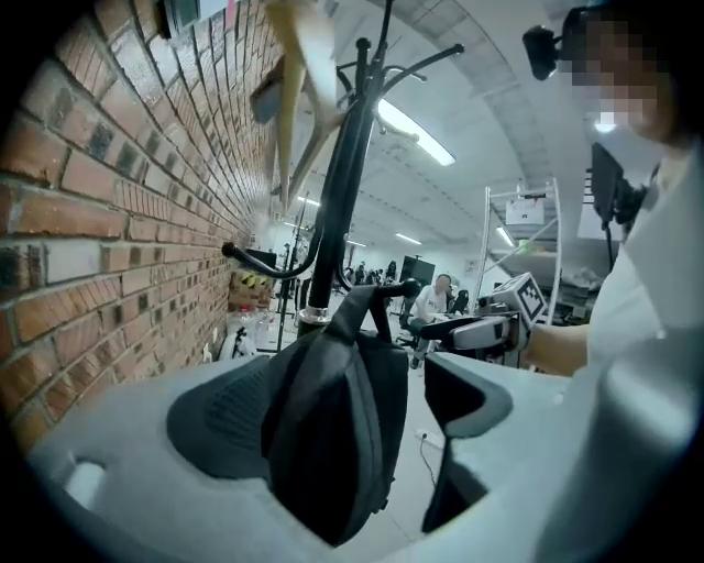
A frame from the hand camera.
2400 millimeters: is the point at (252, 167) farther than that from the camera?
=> no
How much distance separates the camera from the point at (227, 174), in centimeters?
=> 63.7 centimeters
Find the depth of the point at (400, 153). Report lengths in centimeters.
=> 205.5 centimeters
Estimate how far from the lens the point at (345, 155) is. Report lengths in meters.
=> 0.225 meters
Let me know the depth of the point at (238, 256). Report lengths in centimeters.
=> 19.4 centimeters
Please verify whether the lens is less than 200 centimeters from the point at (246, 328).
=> yes
